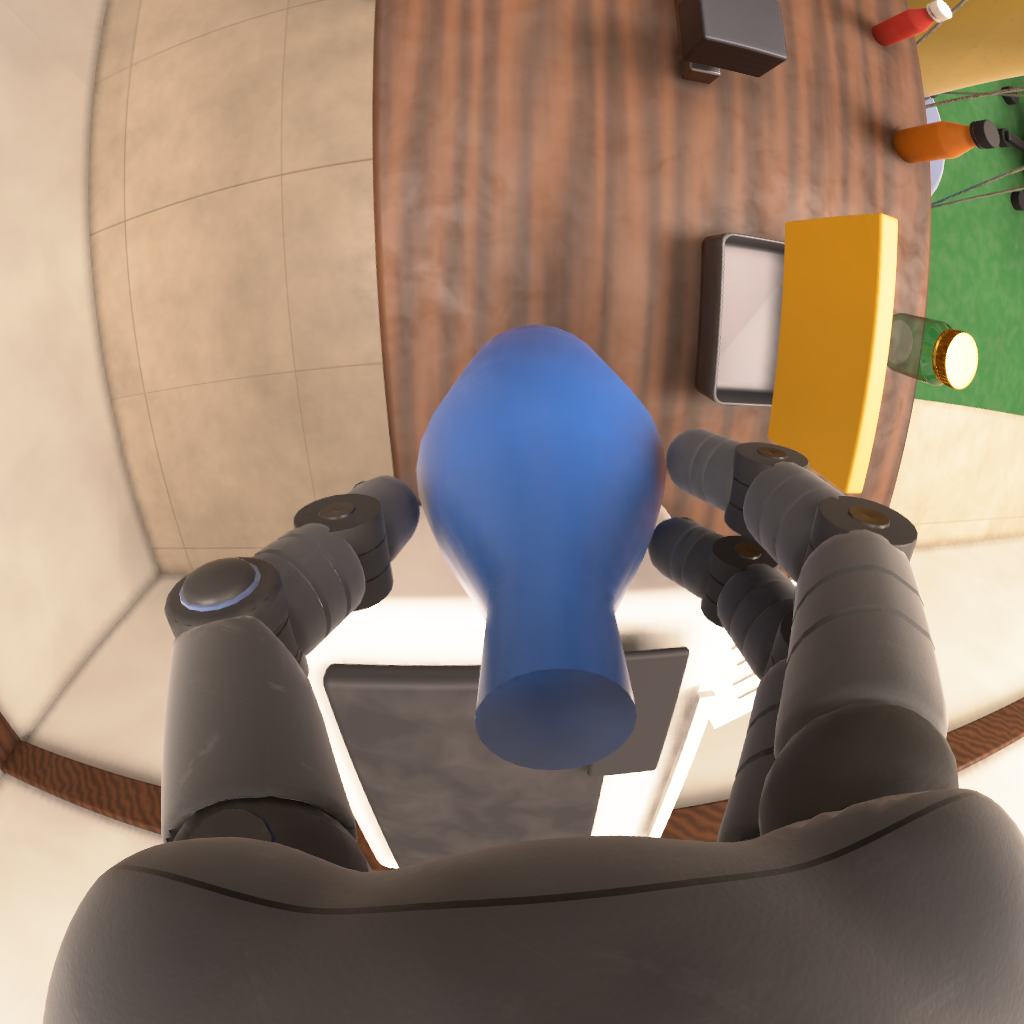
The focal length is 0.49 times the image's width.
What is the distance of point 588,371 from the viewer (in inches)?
5.68

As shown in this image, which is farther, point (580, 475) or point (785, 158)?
point (785, 158)

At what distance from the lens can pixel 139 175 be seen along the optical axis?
0.855 metres

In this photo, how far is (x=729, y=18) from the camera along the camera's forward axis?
0.208 m

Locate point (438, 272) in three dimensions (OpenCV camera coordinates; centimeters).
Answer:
(-6.3, -20.6, 39.5)

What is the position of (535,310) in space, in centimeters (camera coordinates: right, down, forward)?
(2.0, -17.6, 41.3)

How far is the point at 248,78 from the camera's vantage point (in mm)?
782

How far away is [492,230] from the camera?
381 mm

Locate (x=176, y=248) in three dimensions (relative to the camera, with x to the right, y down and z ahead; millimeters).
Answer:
(-864, -679, 964)

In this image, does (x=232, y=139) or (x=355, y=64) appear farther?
(x=232, y=139)

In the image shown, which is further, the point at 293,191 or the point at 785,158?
the point at 293,191

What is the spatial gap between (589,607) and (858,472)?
234 millimetres

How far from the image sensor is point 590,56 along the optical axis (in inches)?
12.06

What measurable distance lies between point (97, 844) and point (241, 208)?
1407 mm

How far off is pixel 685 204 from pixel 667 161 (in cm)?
4.3

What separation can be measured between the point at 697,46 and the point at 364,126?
97.0 centimetres

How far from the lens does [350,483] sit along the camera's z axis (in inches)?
50.01

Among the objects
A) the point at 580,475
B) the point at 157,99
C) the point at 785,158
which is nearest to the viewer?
the point at 580,475

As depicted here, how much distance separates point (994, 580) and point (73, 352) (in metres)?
3.002

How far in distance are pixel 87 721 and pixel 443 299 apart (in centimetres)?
121.4

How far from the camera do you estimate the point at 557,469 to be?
0.112m

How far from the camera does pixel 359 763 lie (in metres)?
0.373

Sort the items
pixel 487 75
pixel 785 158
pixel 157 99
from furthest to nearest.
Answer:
pixel 157 99 → pixel 785 158 → pixel 487 75
